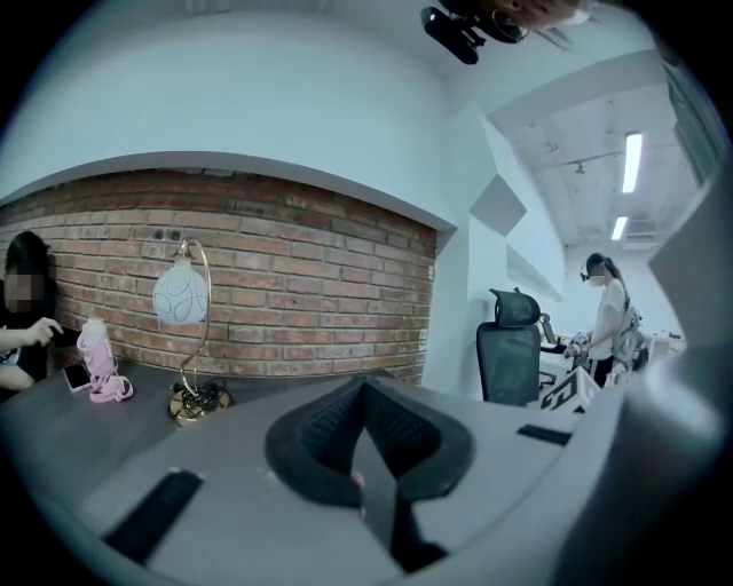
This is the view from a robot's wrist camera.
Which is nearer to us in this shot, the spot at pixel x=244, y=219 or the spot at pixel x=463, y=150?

the spot at pixel x=244, y=219

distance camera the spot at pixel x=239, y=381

17.1 inches

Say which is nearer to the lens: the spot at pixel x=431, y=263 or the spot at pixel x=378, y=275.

the spot at pixel x=378, y=275

